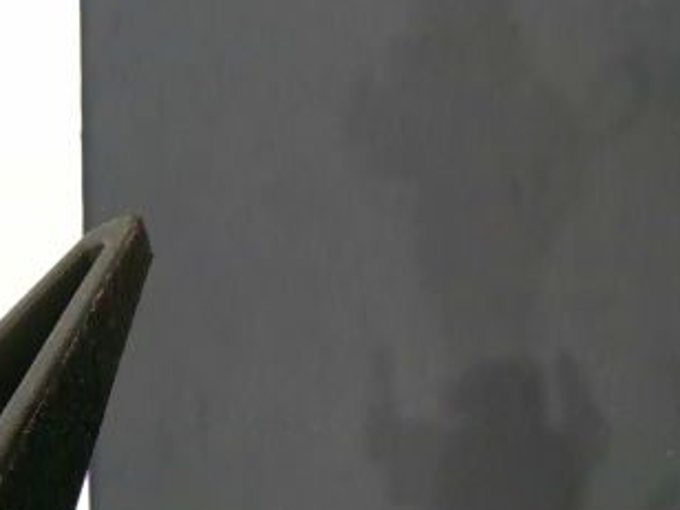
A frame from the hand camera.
| the point at (x=190, y=237) distance from lens | 19 in |
| the point at (x=104, y=489) camera range | 19 in |
| lens-to-point at (x=71, y=464) distance | 4 in |
| sensor-to-point at (x=164, y=489) distance | 18 in |
| the point at (x=190, y=237) / the point at (x=104, y=489) distance | 7 in |
| the point at (x=321, y=489) depth value | 17 in |
